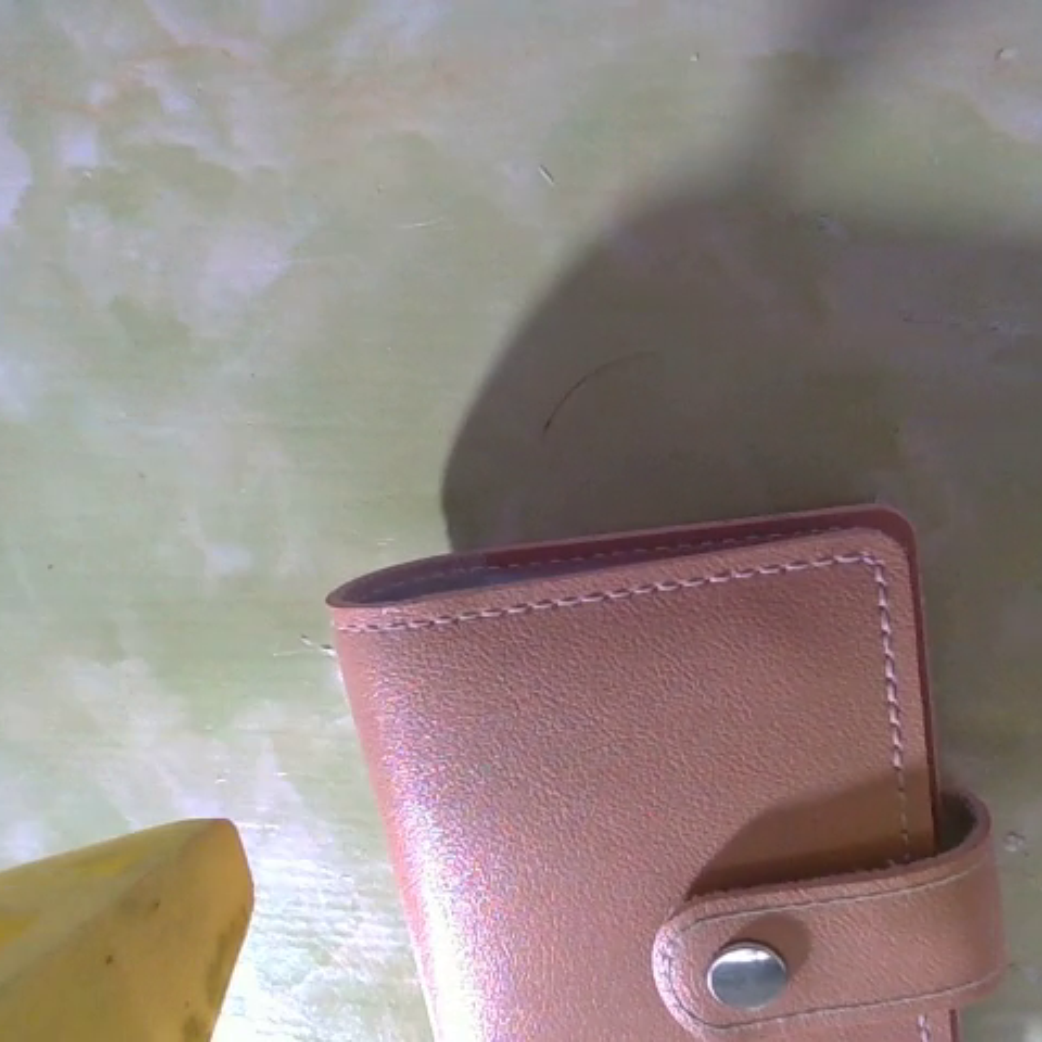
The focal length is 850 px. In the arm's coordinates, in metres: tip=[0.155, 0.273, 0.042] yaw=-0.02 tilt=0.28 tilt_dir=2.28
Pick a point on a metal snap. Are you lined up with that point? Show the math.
Metal snap: at (750, 975)
Spot straight below the gripper: (661, 819)
Offset right in the picture ≈ 0.011 m
Offset up in the picture ≈ -0.019 m
Picture right, in the arm's axes = (cos(yaw), sin(yaw)) = (cos(-0.02), sin(-0.02)) = (1.000, -0.020)
Picture up, in the arm's axes = (-sin(yaw), cos(yaw)) = (0.020, 1.000)
Move = offset right × picture right + offset up × picture up = 0.011 × (1.000, -0.020) + (-0.019) × (0.020, 1.000) = (0.011, -0.019) m
Target = tip + move = (0.155, 0.273) + (0.011, -0.019) = (0.166, 0.254) m
Distance to move = √(0.011² + (-0.019)²) = 0.022 m
Lined up (within 0.02 m)? 0.022 ≥ 0.02, so no
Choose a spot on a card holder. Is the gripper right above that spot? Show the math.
Card holder: at (630, 739)
Spot straight below the gripper: (661, 819)
Offset right in the picture ≈ -0.003 m
Offset up in the picture ≈ 0.009 m
Picture right, in the arm's axes = (cos(yaw), sin(yaw)) = (cos(-0.02), sin(-0.02)) = (1.000, -0.020)
Picture up, in the arm's axes = (-sin(yaw), cos(yaw)) = (0.020, 1.000)
Move = offset right × picture right + offset up × picture up = -0.003 × (1.000, -0.020) + 0.009 × (0.020, 1.000) = (-0.003, 0.009) m
Target = tip + move = (0.155, 0.273) + (-0.003, 0.009) = (0.152, 0.282) m
Distance to move = √((-0.003)² + 0.009²) = 0.009 m
Lined up (within 0.02 m)? 0.009 < 0.02, so yes
